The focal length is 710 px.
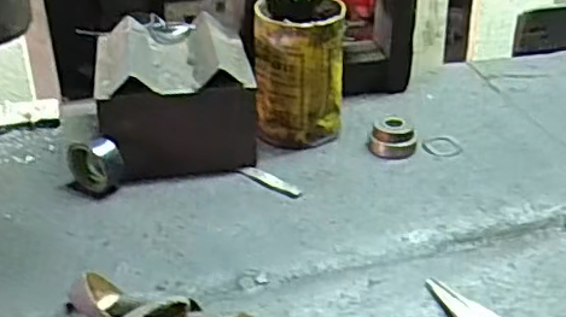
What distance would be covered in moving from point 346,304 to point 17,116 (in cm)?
35.4

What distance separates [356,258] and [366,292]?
35mm

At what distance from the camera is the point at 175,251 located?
19.09 inches

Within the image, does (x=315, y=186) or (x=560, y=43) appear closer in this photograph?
(x=315, y=186)

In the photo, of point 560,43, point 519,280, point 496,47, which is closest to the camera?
point 519,280

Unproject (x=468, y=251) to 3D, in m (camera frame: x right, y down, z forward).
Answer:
(0.129, 0.064, 0.489)

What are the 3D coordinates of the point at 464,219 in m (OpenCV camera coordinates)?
(0.131, 0.045, 0.512)

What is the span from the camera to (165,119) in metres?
0.539

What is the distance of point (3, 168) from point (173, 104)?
160 millimetres

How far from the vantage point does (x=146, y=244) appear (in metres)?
0.492

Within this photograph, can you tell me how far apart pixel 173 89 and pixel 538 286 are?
0.961 ft

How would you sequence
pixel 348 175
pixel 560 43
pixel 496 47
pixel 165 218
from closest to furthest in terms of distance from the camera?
pixel 165 218
pixel 348 175
pixel 560 43
pixel 496 47

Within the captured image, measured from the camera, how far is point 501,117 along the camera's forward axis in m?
0.660

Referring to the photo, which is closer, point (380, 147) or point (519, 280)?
point (519, 280)

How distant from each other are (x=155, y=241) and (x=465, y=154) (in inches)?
10.66

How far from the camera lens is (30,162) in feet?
1.939

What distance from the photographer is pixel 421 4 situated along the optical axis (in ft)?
3.930

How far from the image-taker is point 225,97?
1.789 feet

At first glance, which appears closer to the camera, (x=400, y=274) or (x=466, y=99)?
(x=400, y=274)

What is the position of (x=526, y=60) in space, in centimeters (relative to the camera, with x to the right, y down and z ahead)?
(27.2, -10.9, 78.5)

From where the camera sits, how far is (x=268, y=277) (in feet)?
1.507

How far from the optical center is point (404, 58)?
67.7cm

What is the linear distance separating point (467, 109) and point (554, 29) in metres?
0.185
